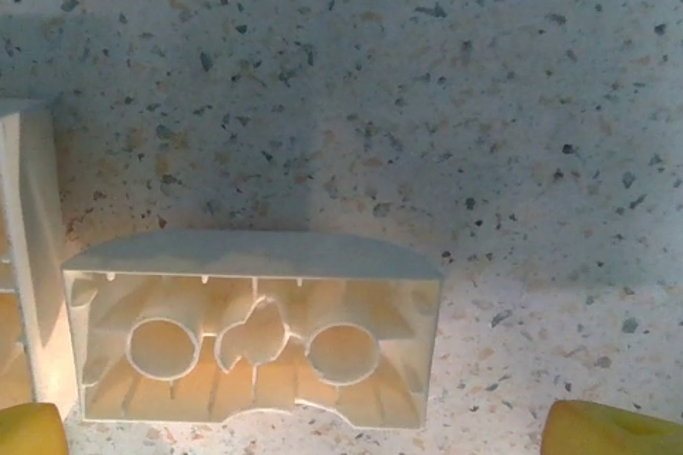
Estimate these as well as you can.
EE-frame delta to the cream oblong brick located at (204, 326): left 18 mm; up 11 mm; forward 14 mm
